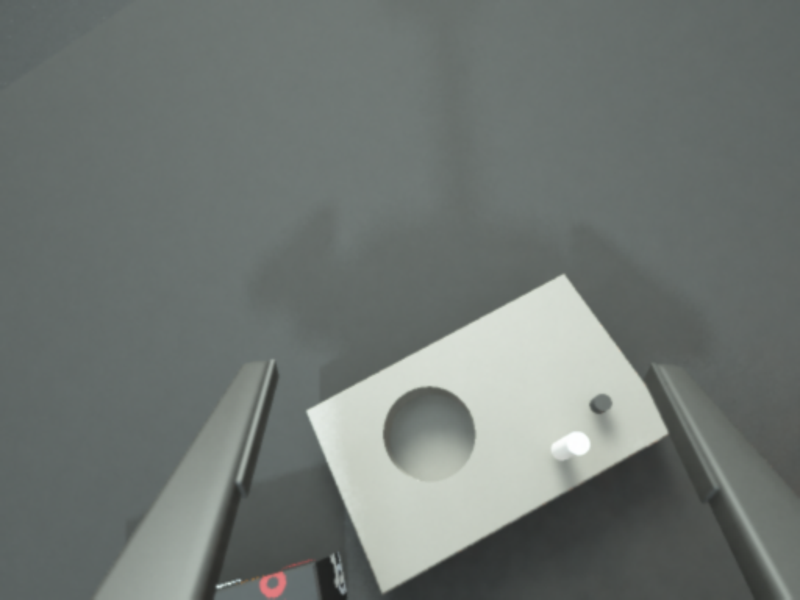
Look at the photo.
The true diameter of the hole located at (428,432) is 0.032 m.
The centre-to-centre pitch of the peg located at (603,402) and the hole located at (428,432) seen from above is 0.058 m.
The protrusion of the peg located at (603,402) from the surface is 0.007 m.
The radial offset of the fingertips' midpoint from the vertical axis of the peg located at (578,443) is 0.035 m.
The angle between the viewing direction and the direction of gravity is 23°.
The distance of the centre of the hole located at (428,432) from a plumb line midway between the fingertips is 0.016 m.
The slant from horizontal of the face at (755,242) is 0°.
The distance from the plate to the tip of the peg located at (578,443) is 0.029 m.
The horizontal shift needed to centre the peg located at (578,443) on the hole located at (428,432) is 0.044 m.
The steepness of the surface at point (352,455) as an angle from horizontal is 0°.
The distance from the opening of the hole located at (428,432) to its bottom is 0.016 m.
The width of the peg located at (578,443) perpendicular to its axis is 0.006 m.
